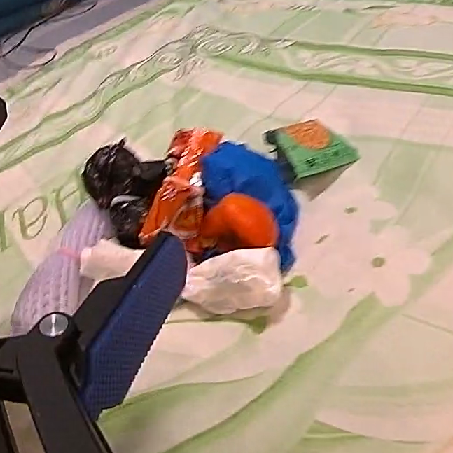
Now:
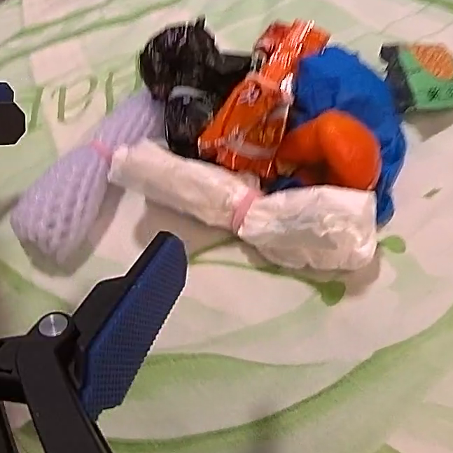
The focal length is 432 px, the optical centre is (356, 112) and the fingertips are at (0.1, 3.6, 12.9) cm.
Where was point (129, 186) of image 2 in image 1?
[97, 276]
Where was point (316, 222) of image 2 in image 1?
[231, 274]
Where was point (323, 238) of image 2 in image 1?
[239, 284]
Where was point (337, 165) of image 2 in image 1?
[241, 233]
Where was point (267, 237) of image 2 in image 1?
[204, 294]
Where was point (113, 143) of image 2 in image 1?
[77, 247]
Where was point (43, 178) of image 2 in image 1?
[29, 284]
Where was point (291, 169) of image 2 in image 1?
[213, 242]
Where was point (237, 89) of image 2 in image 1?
[160, 190]
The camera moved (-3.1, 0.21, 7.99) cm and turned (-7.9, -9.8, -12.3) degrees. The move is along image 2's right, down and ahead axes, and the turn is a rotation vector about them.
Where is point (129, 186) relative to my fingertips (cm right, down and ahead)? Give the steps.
Same point in image 1: (97, 276)
Lens distortion: too large to triangulate
Depth by eye ≈ 20.2 cm
Right of the camera ≈ -12.0 cm
Down from the camera ≈ 3.9 cm
From the fingertips = (right, down, depth) - fingertips = (-12.0, 3.9, 20.2) - (0.1, 3.6, 12.9) = (-12.1, 0.3, 7.3) cm
If I closed now, would that point be between the fingertips? no
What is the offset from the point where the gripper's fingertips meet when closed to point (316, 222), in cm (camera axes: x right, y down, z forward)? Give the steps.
Same point in image 1: (231, 274)
Lens distortion: too large to triangulate
Depth by eye ≈ 19.3 cm
Right of the camera = (x - centre x) · depth / focal length = (316 - 356) · 19.3 / 432 = -1.8 cm
Down from the camera = (y - centre y) · depth / focal length = (222 - 112) · 19.3 / 432 = 4.9 cm
From the fingertips = (right, down, depth) - fingertips = (-1.8, 4.9, 19.3) - (0.1, 3.6, 12.9) = (-1.9, 1.3, 6.4) cm
If I closed now, would that point be between the fingertips? no
